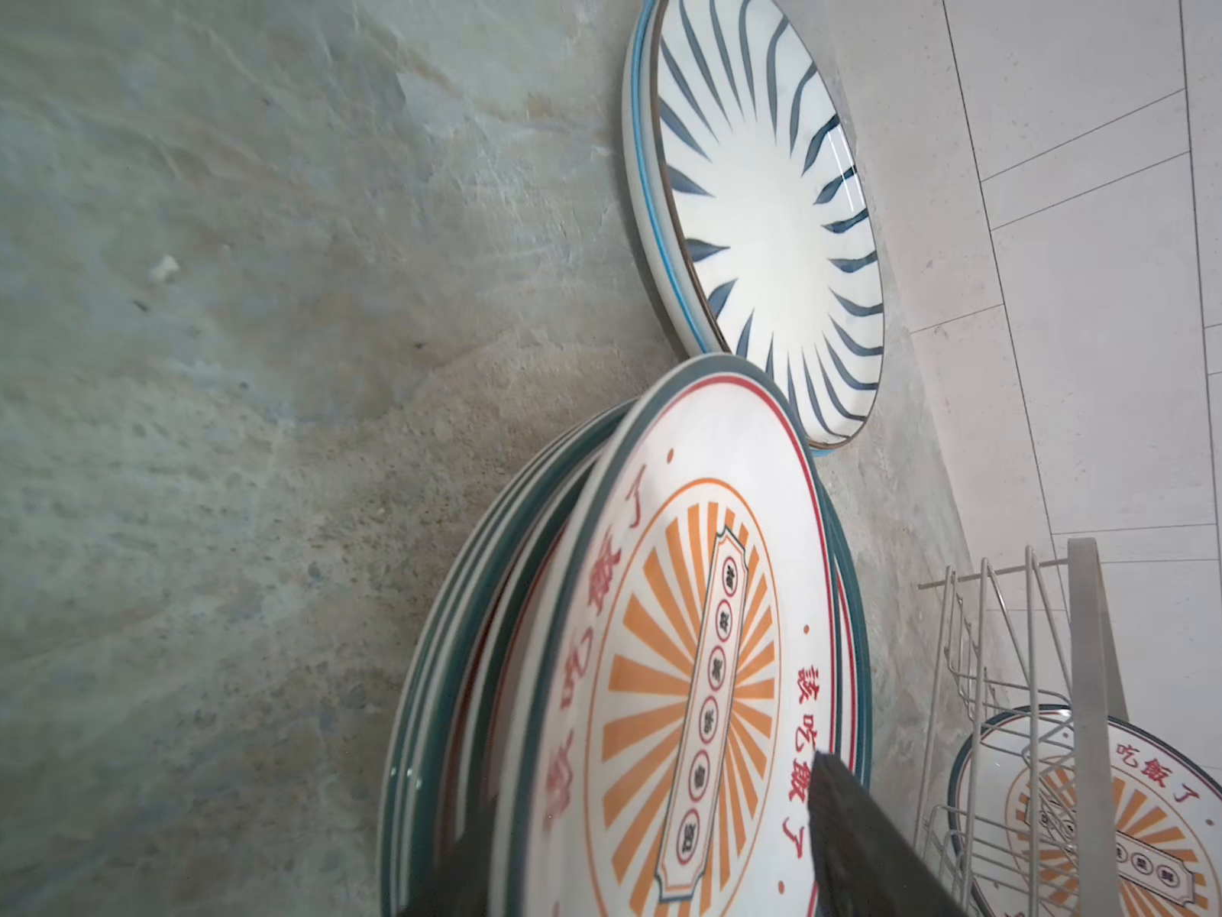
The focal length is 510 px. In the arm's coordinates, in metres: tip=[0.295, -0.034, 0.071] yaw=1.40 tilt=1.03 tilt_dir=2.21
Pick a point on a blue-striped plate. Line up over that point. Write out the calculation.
Blue-striped plate: pixel (766, 215)
Where the gripper would land: (616, 768)
Gap right in the image ≈ 0.113 m
Gap up in the image ≈ 0.201 m
Image right, in the arm's axes = (cos(yaw), sin(yaw)) = (cos(1.40), sin(1.40)) = (0.170, 0.985)
Image up, in the arm's axes = (-sin(yaw), cos(yaw)) = (-0.985, 0.170)
Move = gap right × image right + gap up × image up = 0.113 × (0.170, 0.985) + 0.201 × (-0.985, 0.170) = (-0.179, 0.145) m
New position = tip + move = (0.295, -0.034) + (-0.179, 0.145) = (0.116, 0.111) m
Distance to move = √((-0.179)² + 0.145²) = 0.230 m
Lined up before moving (within 0.02 m)? 0.230 ≥ 0.02, so no
